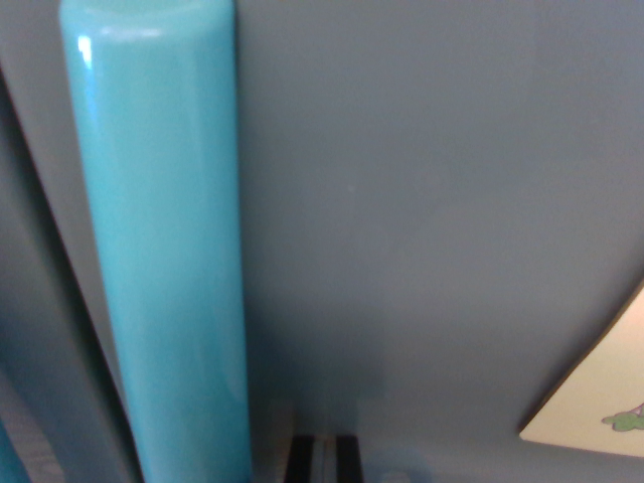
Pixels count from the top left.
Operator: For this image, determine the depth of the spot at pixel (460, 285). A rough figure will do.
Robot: Depth: 0.11 m.
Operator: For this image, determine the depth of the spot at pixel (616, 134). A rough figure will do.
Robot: Depth: 0.09 m.
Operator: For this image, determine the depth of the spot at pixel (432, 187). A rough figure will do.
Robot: Depth: 0.10 m.
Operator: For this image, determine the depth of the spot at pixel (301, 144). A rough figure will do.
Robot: Depth: 0.10 m.
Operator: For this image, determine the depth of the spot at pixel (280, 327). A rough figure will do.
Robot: Depth: 0.12 m.
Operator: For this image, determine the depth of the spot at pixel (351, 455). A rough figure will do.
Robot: Depth: 0.13 m.
